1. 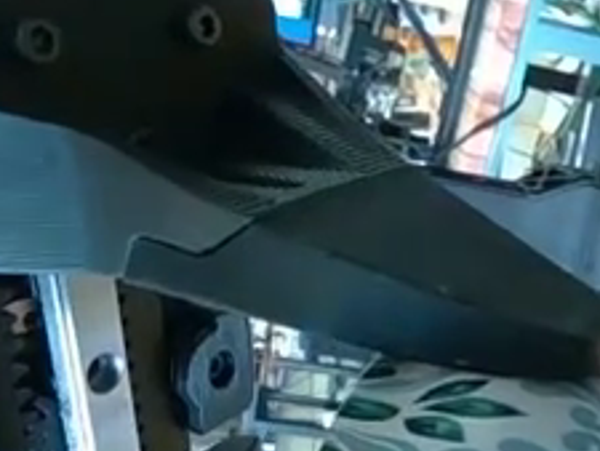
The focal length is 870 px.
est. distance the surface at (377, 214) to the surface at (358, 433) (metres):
0.027
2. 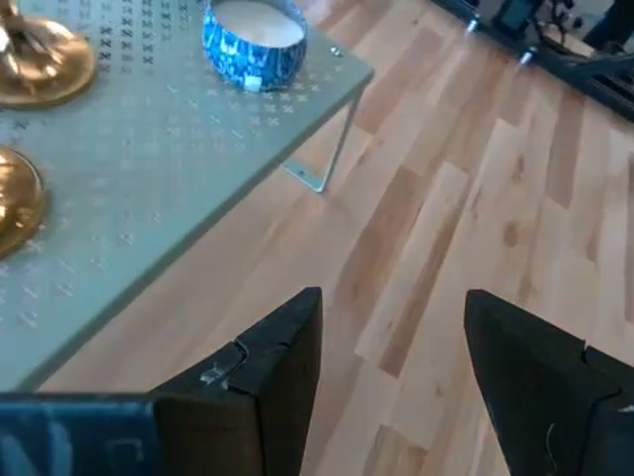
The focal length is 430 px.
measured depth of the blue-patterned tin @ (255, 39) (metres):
0.247
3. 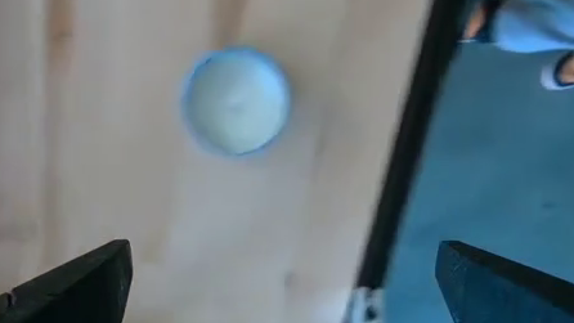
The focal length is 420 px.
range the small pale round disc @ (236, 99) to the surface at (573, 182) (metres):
1.368
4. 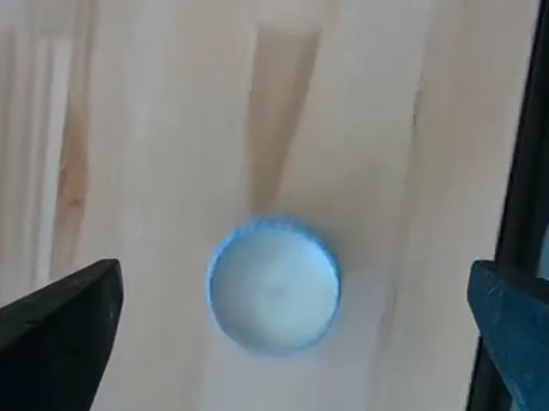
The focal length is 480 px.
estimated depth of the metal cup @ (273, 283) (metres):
0.217
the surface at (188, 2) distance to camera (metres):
0.237
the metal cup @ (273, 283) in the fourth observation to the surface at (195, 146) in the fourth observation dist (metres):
0.081
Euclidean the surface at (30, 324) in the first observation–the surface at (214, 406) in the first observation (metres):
0.037
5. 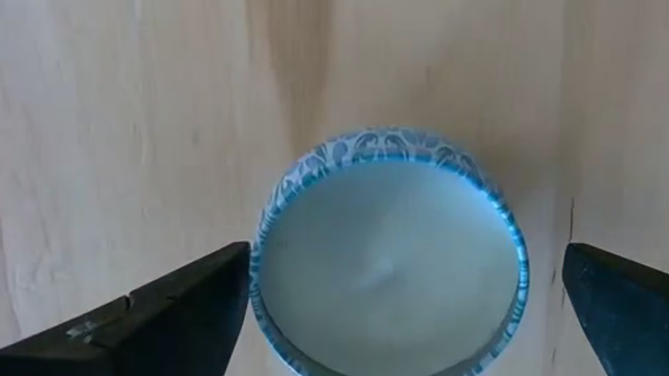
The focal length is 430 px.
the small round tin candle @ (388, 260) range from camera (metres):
0.095
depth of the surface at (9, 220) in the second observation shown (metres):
0.188
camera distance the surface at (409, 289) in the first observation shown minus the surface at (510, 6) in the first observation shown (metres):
-1.429
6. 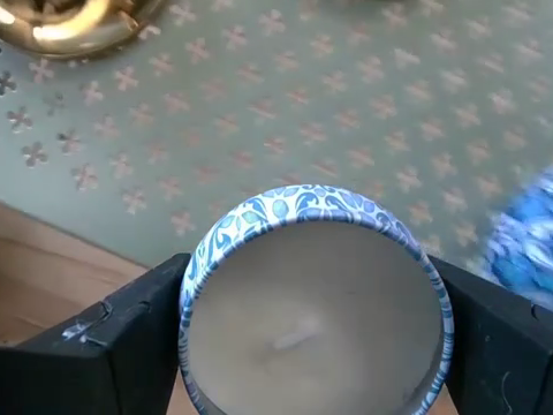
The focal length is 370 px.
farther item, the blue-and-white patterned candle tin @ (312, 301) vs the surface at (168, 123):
surface at (168, 123)
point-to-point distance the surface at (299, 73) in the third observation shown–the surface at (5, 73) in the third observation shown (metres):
0.182
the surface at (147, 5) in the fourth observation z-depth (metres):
0.237
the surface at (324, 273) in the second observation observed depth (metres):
0.394
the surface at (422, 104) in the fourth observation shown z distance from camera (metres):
0.239
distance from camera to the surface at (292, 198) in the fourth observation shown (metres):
0.244
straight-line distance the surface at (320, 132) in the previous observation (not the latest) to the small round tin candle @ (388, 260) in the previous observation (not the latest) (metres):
0.042
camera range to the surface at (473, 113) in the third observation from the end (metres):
0.239
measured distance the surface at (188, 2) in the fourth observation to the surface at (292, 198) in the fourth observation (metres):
0.112
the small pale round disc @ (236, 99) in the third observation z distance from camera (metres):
0.239
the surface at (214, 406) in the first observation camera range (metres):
0.157
